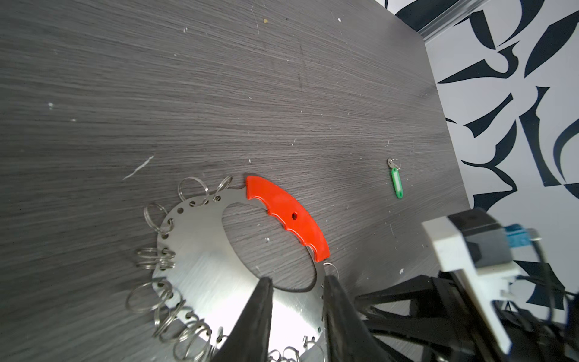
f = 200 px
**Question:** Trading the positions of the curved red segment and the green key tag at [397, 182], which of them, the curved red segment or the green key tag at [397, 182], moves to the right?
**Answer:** the curved red segment

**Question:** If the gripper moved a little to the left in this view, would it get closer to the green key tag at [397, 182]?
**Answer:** no

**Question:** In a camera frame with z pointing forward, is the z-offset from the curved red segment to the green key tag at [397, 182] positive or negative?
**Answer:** positive

